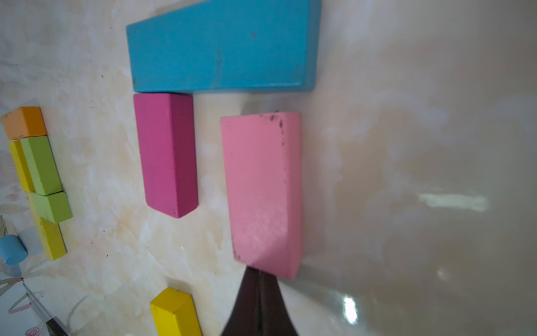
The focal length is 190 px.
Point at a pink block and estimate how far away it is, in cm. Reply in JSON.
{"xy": [165, 111], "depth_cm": 8.9}
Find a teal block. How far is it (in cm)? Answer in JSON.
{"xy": [217, 44], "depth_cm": 6.9}
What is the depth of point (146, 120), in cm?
9.6
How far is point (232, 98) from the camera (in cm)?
8.7
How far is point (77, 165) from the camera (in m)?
0.184
